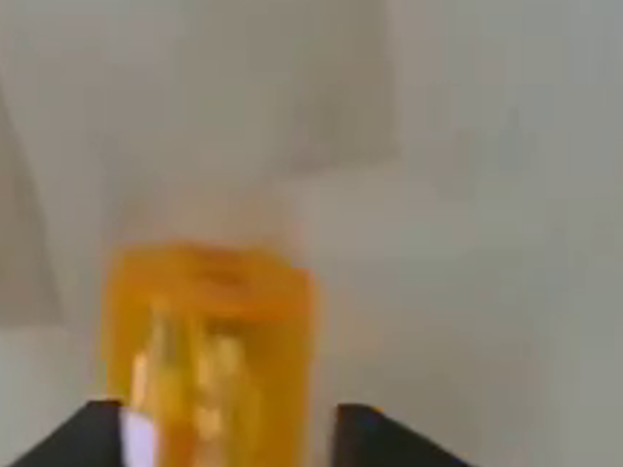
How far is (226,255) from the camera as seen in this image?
7.28 inches

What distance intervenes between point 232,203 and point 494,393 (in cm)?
7.1

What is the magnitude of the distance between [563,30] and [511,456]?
9.1 centimetres

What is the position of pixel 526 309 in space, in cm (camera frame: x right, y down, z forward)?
(4.4, 1.6, 20.4)

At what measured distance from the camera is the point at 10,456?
202mm

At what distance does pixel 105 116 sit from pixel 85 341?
4.9 cm

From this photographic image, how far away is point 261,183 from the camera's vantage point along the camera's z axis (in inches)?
7.49

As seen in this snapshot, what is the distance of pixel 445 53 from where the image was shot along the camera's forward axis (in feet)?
0.614

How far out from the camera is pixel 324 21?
183 millimetres

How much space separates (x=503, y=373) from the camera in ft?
0.681

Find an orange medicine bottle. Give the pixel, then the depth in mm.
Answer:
(209, 436), 139 mm

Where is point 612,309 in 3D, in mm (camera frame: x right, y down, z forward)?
(61, 16, 206)

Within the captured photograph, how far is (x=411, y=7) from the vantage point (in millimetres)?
184

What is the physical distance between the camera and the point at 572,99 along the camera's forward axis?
19.2 centimetres

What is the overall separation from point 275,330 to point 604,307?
0.086m

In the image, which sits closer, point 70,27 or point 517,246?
point 70,27
